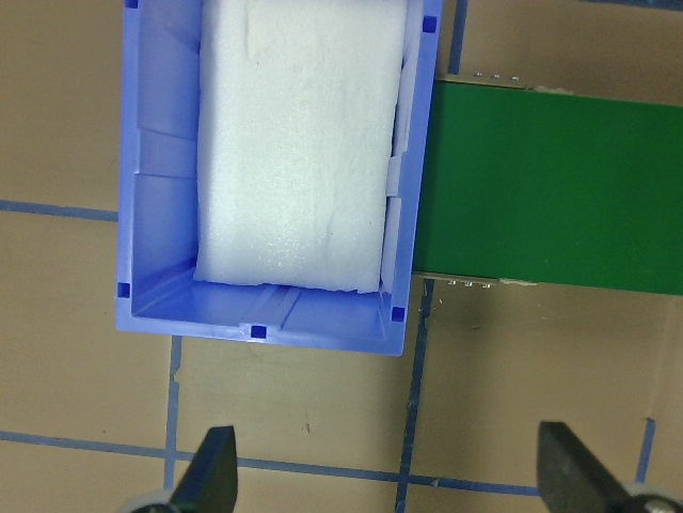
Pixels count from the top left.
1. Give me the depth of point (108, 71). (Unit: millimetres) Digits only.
450
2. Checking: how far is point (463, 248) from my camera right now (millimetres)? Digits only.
396
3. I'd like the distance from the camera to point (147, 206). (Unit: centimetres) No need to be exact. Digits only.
35
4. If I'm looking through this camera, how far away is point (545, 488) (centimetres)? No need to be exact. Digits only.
14
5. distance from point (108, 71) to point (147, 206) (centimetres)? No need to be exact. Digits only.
18
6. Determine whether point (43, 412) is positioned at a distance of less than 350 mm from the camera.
No
